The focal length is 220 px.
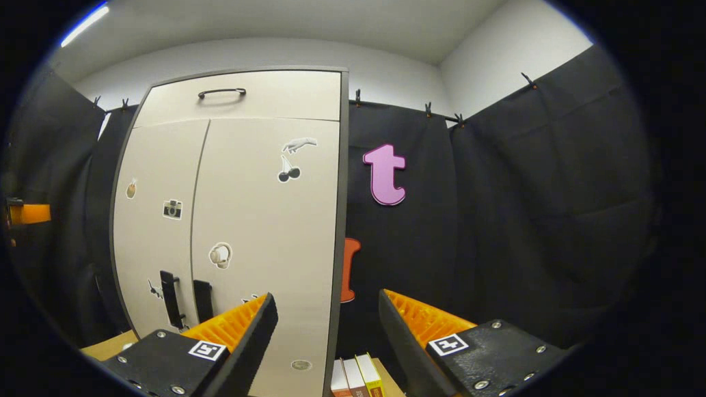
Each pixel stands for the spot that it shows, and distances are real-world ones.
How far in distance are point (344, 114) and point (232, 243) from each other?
340mm

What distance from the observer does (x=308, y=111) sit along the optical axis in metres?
0.386

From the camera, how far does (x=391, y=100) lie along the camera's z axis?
4.737 ft

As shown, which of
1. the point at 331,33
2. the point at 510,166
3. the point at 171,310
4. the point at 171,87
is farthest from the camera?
the point at 331,33

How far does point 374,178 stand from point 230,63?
1.613 metres

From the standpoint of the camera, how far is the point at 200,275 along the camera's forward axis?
0.292m

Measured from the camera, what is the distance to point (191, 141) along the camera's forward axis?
1.045ft

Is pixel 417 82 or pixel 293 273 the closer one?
pixel 293 273

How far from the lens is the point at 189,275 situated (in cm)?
28.5

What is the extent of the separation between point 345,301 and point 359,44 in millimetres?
2144

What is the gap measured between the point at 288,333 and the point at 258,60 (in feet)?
6.269

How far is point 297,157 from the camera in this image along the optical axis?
36.5 cm

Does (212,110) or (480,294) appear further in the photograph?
(480,294)

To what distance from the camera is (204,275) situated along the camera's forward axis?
0.294 metres

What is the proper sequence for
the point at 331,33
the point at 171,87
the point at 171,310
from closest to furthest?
1. the point at 171,310
2. the point at 171,87
3. the point at 331,33

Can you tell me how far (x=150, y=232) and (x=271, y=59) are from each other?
169.8 centimetres

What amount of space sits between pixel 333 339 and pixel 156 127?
0.626 meters

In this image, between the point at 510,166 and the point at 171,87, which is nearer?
the point at 171,87

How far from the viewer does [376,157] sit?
0.816 m

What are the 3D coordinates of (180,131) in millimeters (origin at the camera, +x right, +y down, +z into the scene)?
(-341, -152, 315)

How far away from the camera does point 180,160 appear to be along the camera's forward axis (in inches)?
12.14

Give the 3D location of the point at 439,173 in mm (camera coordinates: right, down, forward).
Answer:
(390, -121, 923)

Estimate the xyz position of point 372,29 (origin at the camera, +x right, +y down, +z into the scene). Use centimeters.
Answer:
(23.7, -159.1, 130.2)
